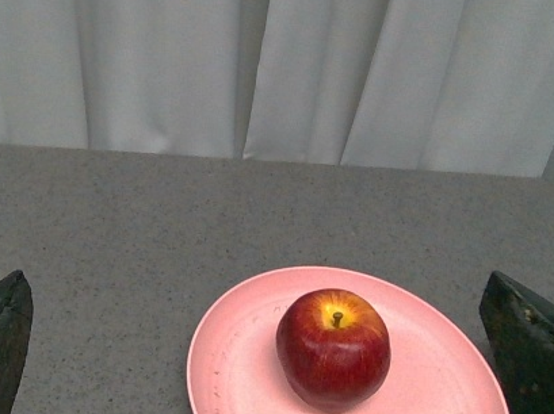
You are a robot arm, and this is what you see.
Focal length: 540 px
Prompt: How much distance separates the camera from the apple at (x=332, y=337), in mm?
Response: 358 millimeters

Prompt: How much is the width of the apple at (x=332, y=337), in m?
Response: 0.076 meters

